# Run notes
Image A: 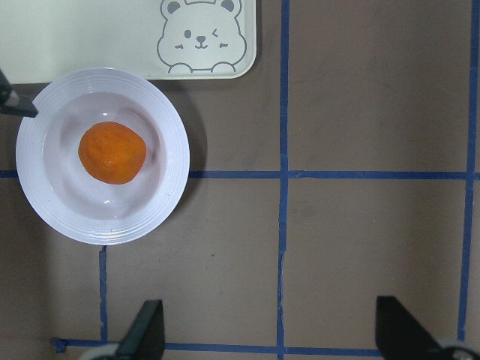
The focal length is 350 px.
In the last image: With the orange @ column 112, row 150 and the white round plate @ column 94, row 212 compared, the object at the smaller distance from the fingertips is the orange.
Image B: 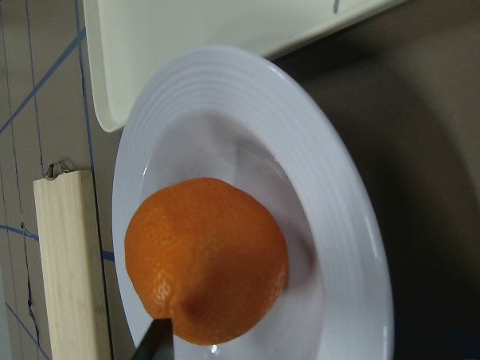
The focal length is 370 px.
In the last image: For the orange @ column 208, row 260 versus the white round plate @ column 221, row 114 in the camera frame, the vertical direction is down.
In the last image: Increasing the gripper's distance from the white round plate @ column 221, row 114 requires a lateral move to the right.
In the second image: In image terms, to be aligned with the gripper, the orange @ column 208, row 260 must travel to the right.
